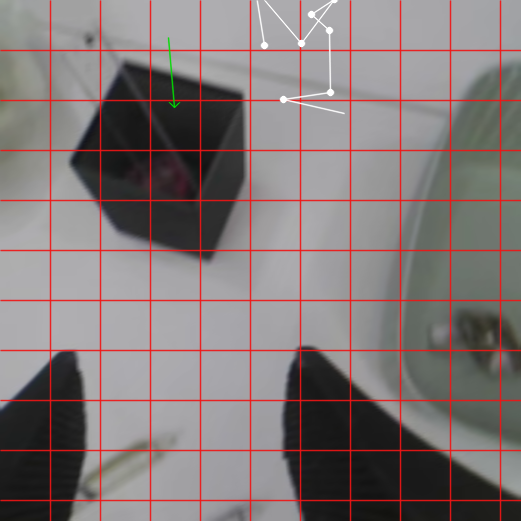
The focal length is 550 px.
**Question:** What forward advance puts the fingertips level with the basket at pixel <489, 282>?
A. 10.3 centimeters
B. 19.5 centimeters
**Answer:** B

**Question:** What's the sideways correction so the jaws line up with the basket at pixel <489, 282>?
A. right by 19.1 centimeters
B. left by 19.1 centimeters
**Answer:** A

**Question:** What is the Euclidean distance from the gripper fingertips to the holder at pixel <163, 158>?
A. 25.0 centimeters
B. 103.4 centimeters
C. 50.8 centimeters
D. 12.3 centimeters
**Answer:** A

